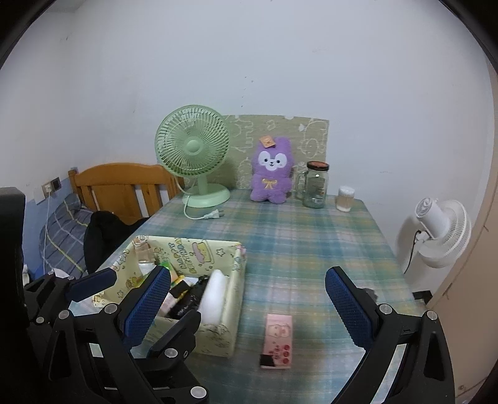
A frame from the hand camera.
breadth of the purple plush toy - 0.12 metres
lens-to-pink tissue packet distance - 0.22 metres
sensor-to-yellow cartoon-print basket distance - 0.31 metres
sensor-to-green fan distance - 0.47 metres
